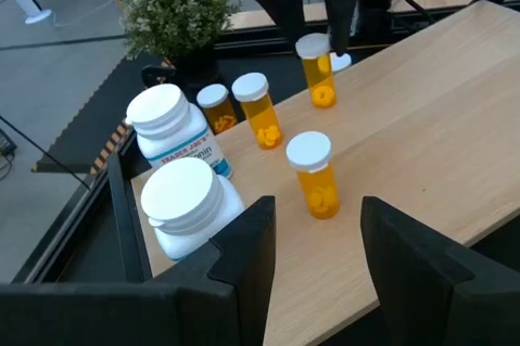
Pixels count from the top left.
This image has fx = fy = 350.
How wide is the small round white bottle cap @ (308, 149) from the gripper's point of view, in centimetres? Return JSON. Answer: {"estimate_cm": 2.6}
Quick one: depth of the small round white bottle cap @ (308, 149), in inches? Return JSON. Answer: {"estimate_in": 8.0}
